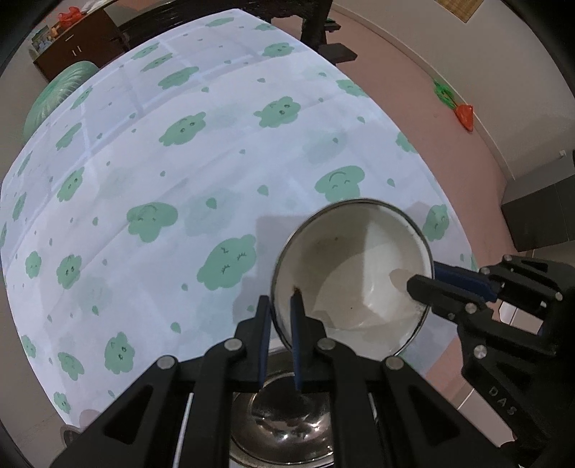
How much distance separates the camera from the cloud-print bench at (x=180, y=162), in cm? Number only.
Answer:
23.0
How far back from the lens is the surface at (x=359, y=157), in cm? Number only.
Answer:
25.5
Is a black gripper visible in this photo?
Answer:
Yes, it is visible.
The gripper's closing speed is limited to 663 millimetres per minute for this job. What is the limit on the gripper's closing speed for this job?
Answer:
The gripper's closing speed is limited to 663 millimetres per minute.
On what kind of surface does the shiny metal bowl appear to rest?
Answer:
The shiny metal bowl appears to rest on the pale surface with a cloud-like print.
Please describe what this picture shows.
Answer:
The picture shows a black gripper at a white, cup-like object beside a shiny metal bowl, above a pale surface printed with grey-green cloud shapes.
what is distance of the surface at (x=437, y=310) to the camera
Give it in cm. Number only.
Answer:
9.9
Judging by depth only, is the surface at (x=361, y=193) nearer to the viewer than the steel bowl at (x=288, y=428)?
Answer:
nope
